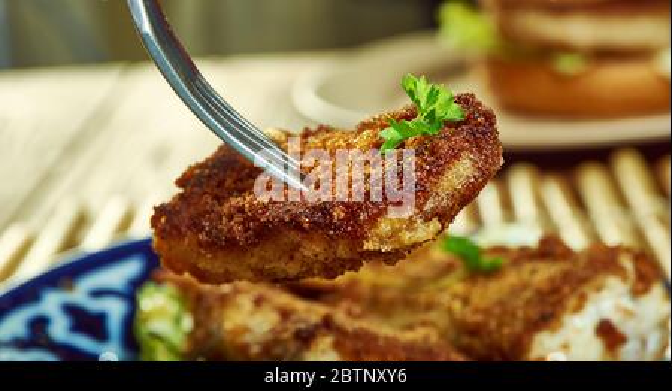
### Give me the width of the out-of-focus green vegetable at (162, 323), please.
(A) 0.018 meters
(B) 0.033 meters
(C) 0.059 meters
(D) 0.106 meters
(A) 0.018 meters

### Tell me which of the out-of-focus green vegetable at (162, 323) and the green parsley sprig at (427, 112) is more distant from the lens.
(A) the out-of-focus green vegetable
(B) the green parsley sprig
(A) the out-of-focus green vegetable

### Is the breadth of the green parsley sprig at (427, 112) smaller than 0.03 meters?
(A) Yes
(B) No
(A) Yes

